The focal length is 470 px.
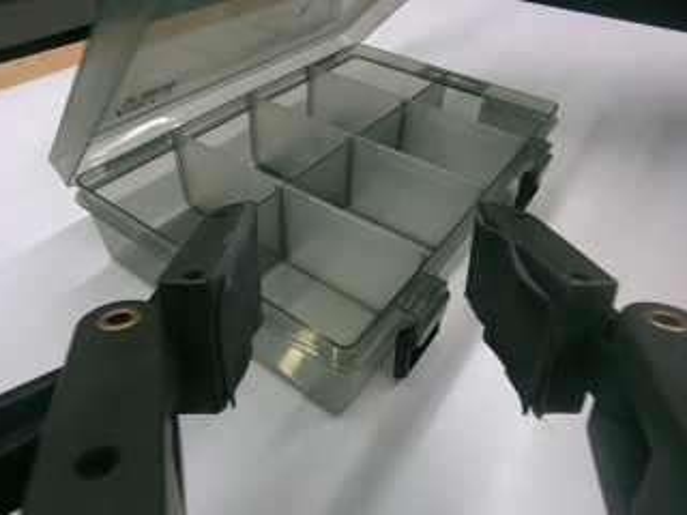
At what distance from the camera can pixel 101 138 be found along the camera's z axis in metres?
0.18

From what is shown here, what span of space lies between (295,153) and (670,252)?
18.9 cm

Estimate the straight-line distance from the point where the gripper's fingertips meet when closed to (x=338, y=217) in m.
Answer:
0.06

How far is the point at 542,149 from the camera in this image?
8.73 inches

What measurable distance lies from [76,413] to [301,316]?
0.429ft

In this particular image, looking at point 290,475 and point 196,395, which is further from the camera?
point 290,475

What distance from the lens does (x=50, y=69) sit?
1.251ft

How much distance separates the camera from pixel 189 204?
222 mm

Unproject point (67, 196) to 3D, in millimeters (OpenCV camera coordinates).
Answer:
(-141, -31, 233)

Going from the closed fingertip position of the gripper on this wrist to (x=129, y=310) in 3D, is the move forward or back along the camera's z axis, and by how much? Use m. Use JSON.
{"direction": "back", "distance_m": 0.037}

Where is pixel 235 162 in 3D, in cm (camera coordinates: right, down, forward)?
(-4.4, -3.9, 18.8)

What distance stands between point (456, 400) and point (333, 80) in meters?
0.18

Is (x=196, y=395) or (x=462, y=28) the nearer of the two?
(x=196, y=395)

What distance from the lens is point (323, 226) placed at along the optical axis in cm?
17.7

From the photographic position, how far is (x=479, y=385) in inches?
6.60

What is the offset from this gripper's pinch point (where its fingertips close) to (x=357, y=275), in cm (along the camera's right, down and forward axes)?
(-0.3, 0.1, 6.9)

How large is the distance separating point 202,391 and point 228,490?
73mm

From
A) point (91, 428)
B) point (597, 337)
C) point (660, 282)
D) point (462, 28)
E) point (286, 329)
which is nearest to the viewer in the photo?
point (91, 428)

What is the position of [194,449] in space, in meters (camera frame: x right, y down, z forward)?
(-0.047, 0.060, 0.144)

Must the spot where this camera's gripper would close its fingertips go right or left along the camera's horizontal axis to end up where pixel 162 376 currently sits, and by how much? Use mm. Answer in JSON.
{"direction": "left", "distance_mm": 32}

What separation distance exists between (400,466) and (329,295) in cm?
7.3

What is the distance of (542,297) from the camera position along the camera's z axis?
0.07 metres

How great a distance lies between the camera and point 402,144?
250 mm

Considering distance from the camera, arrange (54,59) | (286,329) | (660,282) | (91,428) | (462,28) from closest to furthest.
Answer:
(91,428), (286,329), (660,282), (54,59), (462,28)

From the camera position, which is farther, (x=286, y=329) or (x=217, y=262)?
(x=286, y=329)

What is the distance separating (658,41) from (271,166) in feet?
1.37

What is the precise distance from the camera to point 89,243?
0.21 meters
